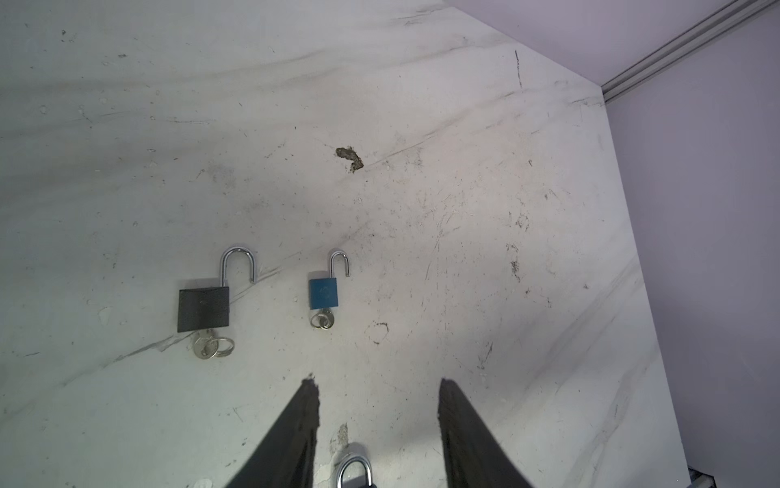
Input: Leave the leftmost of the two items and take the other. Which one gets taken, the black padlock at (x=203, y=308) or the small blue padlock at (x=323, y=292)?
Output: the small blue padlock
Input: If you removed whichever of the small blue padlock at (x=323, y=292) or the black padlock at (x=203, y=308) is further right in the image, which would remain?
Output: the black padlock
